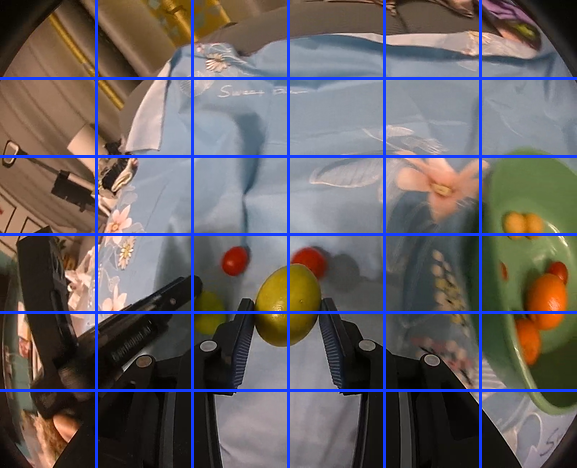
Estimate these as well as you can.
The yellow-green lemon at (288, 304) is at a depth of 109mm.
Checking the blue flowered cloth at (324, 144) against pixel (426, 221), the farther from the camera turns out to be the blue flowered cloth at (324, 144).
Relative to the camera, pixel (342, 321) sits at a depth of 97mm.
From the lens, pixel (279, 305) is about 110mm away.
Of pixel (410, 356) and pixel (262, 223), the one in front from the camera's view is pixel (410, 356).
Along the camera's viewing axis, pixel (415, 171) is 169mm out.
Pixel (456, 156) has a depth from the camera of 181mm.
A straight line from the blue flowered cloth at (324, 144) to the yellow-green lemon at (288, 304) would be 221mm long.
